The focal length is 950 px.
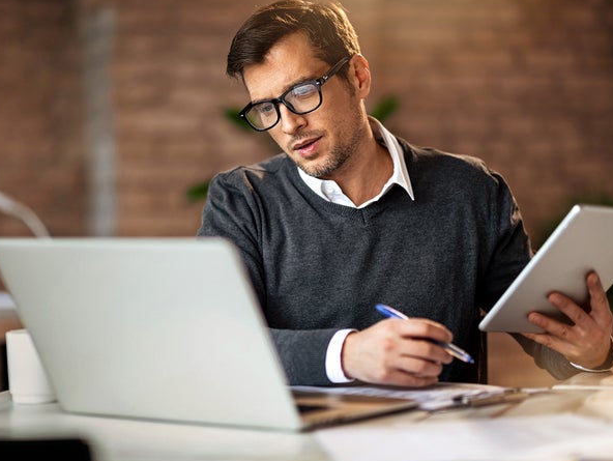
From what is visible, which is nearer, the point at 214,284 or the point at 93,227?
the point at 214,284

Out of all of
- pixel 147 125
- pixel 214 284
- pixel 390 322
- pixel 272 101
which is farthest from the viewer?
pixel 147 125

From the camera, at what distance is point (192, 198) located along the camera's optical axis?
363cm

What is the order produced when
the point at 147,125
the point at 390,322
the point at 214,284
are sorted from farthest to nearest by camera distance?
the point at 147,125 → the point at 390,322 → the point at 214,284

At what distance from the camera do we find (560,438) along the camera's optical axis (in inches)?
39.7

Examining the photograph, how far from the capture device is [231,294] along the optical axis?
99cm

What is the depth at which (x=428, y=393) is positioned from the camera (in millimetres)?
1273

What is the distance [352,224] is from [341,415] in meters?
0.71

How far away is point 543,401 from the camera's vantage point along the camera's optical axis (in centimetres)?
123

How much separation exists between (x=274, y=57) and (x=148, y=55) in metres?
2.39

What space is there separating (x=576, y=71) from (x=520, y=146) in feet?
1.32

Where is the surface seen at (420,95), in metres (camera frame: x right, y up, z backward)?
(0.49, 0.58, -4.07)

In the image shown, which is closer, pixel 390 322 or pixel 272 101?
pixel 390 322

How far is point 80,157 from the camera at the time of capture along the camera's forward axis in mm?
4291

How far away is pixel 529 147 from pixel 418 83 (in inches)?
21.6

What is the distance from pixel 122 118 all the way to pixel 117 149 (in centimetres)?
13

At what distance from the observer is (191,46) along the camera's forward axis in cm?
400

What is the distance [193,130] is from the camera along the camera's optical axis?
402 centimetres

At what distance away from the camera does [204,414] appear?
1115 mm

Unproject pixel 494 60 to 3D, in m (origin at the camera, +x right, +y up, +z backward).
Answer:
(0.80, 0.73, -4.08)

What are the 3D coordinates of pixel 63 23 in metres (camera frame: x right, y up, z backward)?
(-1.10, 0.94, -4.32)

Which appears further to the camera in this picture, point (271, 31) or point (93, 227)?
point (93, 227)

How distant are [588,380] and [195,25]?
2938mm
